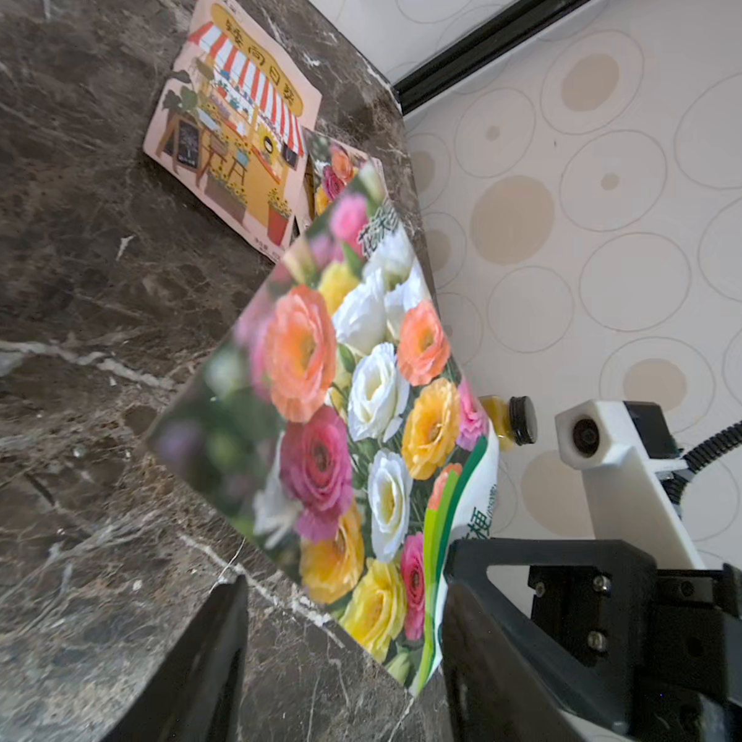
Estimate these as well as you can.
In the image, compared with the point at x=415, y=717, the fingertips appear higher.
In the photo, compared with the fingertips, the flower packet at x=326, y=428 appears higher.
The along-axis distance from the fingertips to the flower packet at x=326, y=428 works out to 35mm.
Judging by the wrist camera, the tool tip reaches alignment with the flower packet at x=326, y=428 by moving up.
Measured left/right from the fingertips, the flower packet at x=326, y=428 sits 4mm left.
